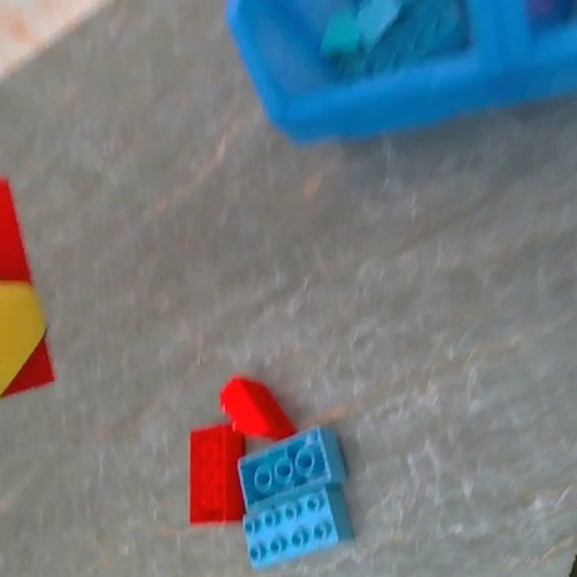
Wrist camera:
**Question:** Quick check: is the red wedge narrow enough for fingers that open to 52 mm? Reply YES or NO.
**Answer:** YES

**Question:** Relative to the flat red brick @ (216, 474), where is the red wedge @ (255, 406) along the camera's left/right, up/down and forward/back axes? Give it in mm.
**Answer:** 27 mm right, 47 mm up and 20 mm back

